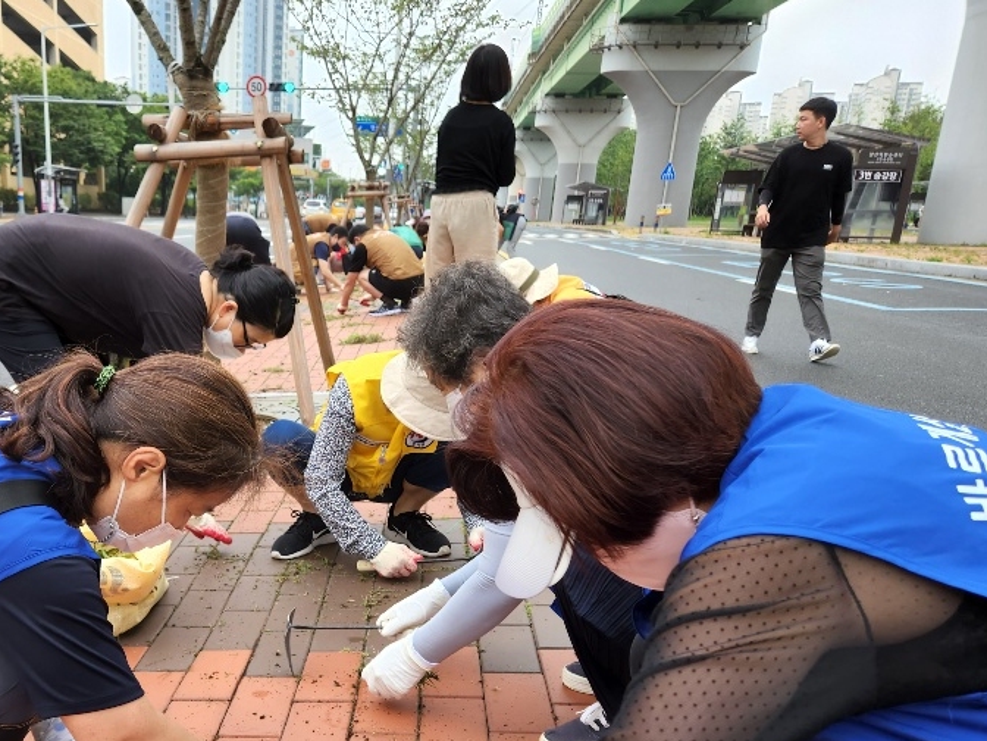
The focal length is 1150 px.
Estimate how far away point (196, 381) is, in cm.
146.2
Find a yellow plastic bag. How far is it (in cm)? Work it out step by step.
Pixel: (128, 571)
Endpoints: (82, 535), (166, 585)
Apparent size = sqrt((166 - 82)^2 + (585 - 535)^2) = 98 px
True size: about 19.2 cm
Distance = focal length * true size / apparent size = 1150 * 19.2 / 98 = 225.3 cm
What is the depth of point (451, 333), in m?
1.993
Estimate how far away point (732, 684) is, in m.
1.005
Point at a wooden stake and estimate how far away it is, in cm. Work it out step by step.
Pixel: (284, 265)
Endpoints: (260, 94), (307, 421)
Apparent size = sqrt((307 - 260)^2 + (421 - 94)^2) = 330 px
True size: about 105.9 cm
Distance = focal length * true size / apparent size = 1150 * 105.9 / 330 = 369.0 cm
